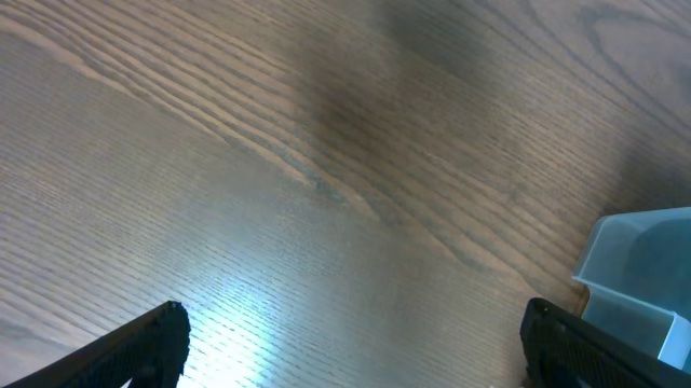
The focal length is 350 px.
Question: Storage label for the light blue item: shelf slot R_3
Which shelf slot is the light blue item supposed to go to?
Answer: R_3

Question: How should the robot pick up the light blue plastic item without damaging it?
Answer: Grip it gently by one of its thin walls and avoid squeezing too hard.

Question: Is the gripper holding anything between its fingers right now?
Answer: No, nothing

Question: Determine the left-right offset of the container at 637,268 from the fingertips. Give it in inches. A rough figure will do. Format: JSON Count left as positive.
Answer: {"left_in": -8}

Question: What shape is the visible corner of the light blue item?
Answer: Rounded

